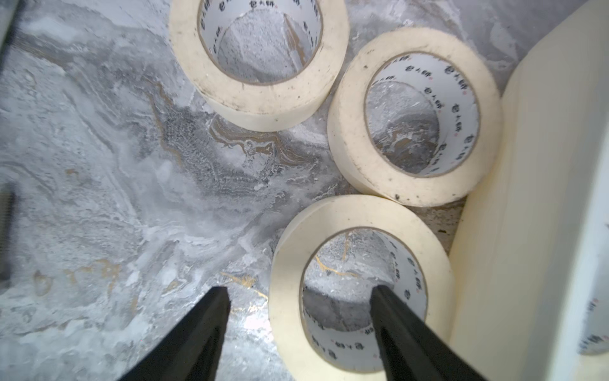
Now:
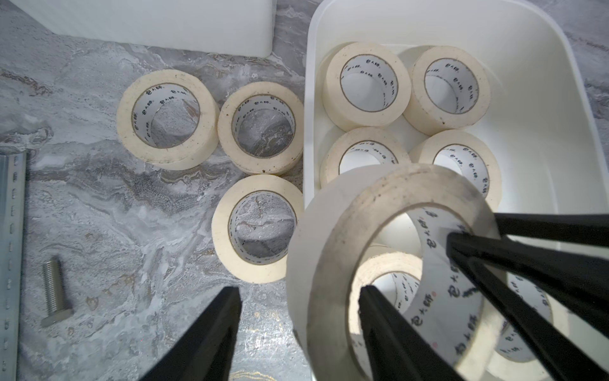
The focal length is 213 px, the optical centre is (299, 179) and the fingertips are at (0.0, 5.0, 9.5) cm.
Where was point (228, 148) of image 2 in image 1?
[347, 128]
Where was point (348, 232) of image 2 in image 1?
out of view
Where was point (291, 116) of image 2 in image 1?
[469, 115]
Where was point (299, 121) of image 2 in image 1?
[488, 131]
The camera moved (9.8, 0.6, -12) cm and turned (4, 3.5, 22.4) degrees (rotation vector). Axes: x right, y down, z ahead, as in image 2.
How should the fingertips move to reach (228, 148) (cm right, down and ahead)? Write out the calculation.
Match in image 1: (347, 128)
Lens distortion: small
Without the rotation = (347, 128) rotated by (-4, -3.5, -22.4) degrees = (314, 132)
Shift in x = 314 - 228 = 86 px
Pixels from centre = 314 - 299 = 15 px
Depth = (focal length × move right - pixels from centre × move ahead) / shift = (213 × 9.8 - 15 × (-12)) / 86 = (2087.4 - (-180)) / 86 = 2267.4 / 86 = 26.4 cm
Right of the camera ≈ -8.9 cm
Down from the camera ≈ -3.5 cm
From the fingertips = (right, down, depth) - fingertips = (-8.9, -3.5, 26.4) - (0.0, 5.0, 9.5) = (-8.9, -8.5, 16.9) cm
Between the fingers? no
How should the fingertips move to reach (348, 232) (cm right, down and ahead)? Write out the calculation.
Match in image 1: out of view, so can't triangulate
Depth by eye ≈ 9.2 cm
Right of the camera = (x - centre x) × depth / focal length = (348 - 299) × 9.2 / 213 = 2.1 cm
Down from the camera = (y - centre y) × depth / focal length = (232 - 179) × 9.2 / 213 = 2.3 cm
From the fingertips = (right, down, depth) - fingertips = (2.1, 2.3, 9.2) - (0.0, 5.0, 9.5) = (2.1, -2.7, -0.3) cm
Between the fingers? no
